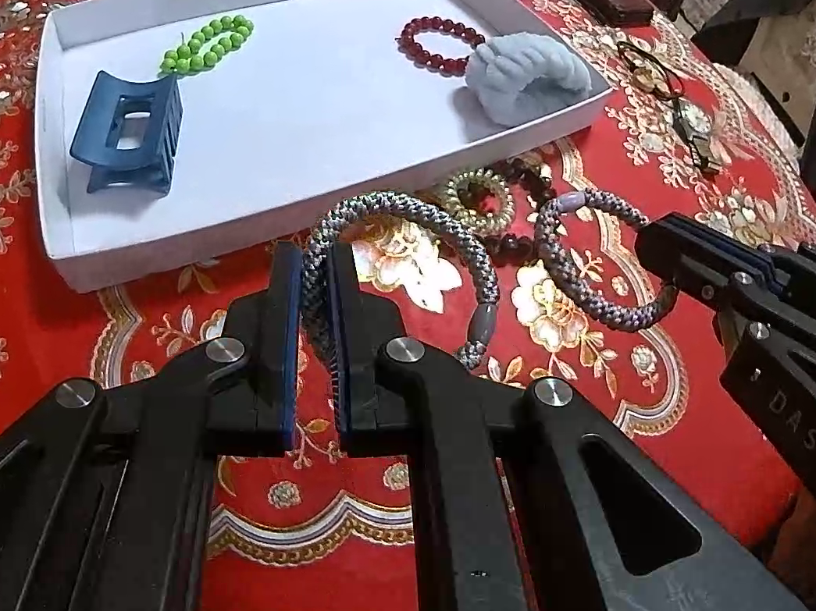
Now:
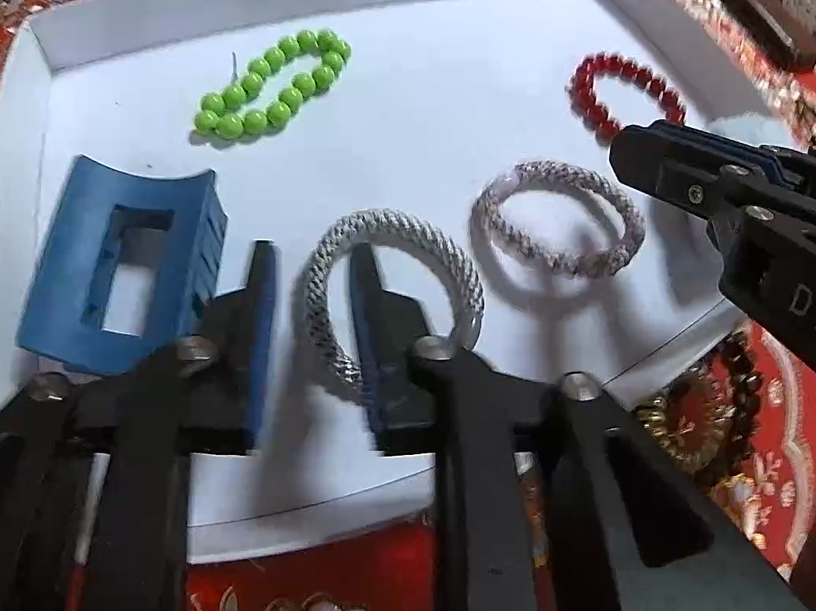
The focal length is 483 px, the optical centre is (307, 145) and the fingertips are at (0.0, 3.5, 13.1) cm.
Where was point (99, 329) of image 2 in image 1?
[114, 151]
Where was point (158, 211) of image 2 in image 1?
[144, 97]
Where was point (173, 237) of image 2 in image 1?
[153, 112]
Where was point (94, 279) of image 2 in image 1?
[110, 133]
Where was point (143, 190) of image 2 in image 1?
[135, 89]
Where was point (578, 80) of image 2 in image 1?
[405, 33]
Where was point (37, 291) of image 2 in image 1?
[81, 133]
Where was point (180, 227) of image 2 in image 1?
[157, 106]
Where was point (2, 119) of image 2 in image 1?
[41, 72]
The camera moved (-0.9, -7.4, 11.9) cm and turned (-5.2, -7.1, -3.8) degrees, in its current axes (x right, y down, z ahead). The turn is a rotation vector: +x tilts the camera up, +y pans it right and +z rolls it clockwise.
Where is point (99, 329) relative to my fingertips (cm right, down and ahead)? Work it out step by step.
Match in image 1: (114, 151)
Lens distortion: too large to triangulate
Estimated depth: about 11.6 cm
Right of the camera: about -5.7 cm
Down from the camera: about 5.0 cm
Offset = (right, down, depth) - fingertips = (-5.7, 5.0, 11.6) - (0.0, 3.5, 13.1) = (-5.7, 1.5, -1.5) cm
Between the fingers? no
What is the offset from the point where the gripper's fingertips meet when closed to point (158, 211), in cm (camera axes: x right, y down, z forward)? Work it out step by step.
Match in image 1: (144, 97)
Lens distortion: small
Without the rotation = (144, 97) rotated by (5.2, 7.1, 3.8) degrees = (211, 46)
Shift in y = 46 - 211 = -165 px
Pixels from centre = 46 - 145 = -99 px
Depth = (focal length * move down - pixels from centre * move ahead) / shift = (483 * (-7.4) - (-99) * 11.9) / (-165) = (-3574.2 - (-1178.1)) / (-165) = -2396.1 / (-165) = 14.5 cm
Right of the camera: about -4.7 cm
Down from the camera: about 2.1 cm
Offset = (right, down, depth) - fingertips = (-4.7, 2.1, 14.5) - (0.0, 3.5, 13.1) = (-4.7, -1.4, 1.4) cm
Between the fingers? no
